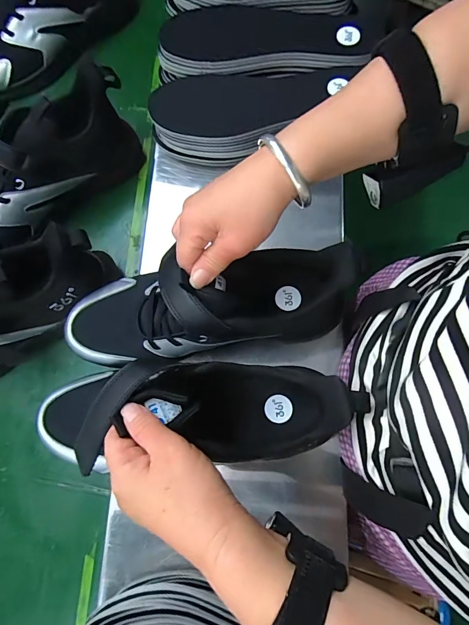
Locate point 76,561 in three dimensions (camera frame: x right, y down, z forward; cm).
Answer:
(-16.4, 26.0, 37.6)

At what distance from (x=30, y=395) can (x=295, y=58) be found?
0.500 meters

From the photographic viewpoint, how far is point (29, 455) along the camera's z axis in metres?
0.403

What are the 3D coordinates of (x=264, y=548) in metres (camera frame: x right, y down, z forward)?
(0.016, 0.129, 0.197)

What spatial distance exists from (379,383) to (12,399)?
0.392 m

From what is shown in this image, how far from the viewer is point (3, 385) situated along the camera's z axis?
41.3 centimetres

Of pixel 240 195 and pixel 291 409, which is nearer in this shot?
pixel 240 195

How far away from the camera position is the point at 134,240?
0.456 meters

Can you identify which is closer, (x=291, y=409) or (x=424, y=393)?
(x=424, y=393)

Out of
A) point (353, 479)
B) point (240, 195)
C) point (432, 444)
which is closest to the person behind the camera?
point (432, 444)

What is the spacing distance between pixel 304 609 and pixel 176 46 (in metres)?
0.522

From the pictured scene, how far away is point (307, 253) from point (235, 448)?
0.589ft

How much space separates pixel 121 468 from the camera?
8.78 inches

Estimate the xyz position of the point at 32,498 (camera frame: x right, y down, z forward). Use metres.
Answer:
(-0.219, 0.201, 0.391)

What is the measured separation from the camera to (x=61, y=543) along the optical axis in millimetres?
381

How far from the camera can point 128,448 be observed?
23.9cm

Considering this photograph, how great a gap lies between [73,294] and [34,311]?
4.0 cm

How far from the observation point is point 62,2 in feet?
1.495

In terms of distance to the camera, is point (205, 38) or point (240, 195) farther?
point (205, 38)

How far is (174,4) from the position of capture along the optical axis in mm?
477

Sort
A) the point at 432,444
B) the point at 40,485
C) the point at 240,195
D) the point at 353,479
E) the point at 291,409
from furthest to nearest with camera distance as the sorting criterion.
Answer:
the point at 40,485 > the point at 291,409 > the point at 353,479 > the point at 240,195 > the point at 432,444

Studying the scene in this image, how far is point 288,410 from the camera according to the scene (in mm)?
355

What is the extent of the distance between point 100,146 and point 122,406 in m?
0.344
